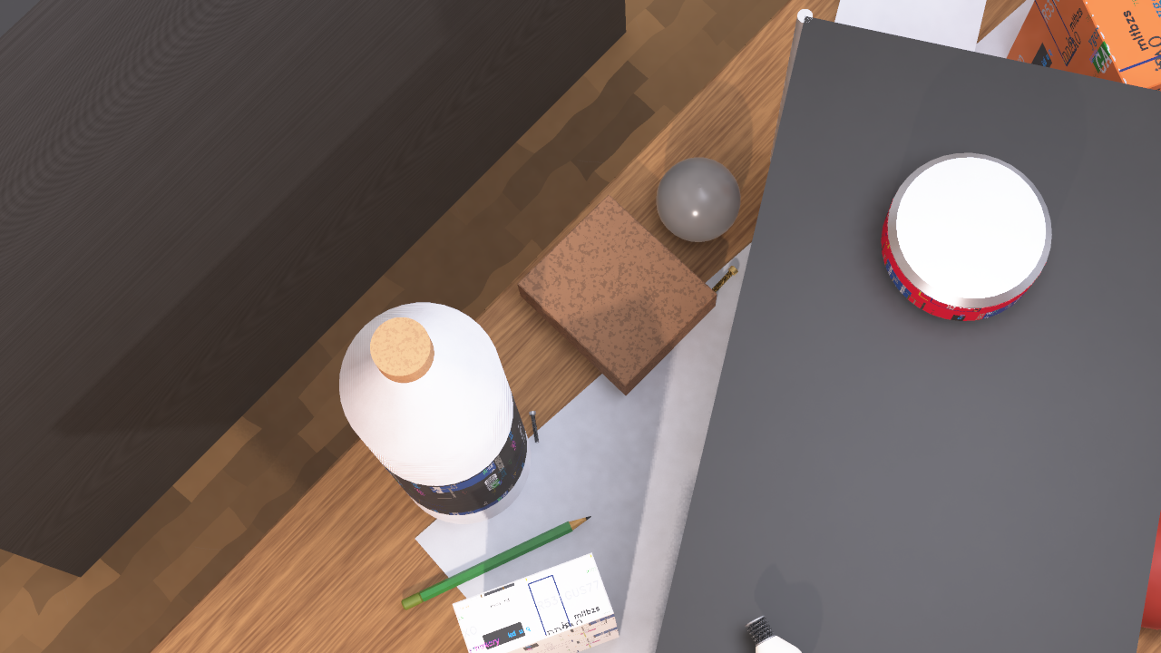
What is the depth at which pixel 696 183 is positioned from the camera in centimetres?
115.2

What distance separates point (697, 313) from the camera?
1.155 metres

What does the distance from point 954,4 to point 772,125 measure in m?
0.156

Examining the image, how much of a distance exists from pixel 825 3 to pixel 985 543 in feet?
1.570

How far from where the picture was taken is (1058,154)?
3.145ft

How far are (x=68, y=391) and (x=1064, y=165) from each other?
35.75 inches

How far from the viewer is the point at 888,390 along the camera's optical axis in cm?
93.0

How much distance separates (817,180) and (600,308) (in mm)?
239

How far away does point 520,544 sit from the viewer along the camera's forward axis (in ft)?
3.766

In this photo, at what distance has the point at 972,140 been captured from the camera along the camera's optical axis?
96.2 centimetres

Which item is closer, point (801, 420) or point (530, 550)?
point (801, 420)

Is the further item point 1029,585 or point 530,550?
point 530,550

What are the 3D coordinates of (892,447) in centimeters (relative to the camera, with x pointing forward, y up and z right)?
(92.2, -6.3, 16.4)

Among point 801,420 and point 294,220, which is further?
point 294,220

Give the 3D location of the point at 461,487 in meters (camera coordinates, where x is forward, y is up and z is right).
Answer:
(1.024, -0.094, -0.069)

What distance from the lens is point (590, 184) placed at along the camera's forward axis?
1963 millimetres

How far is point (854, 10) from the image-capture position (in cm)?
123.5
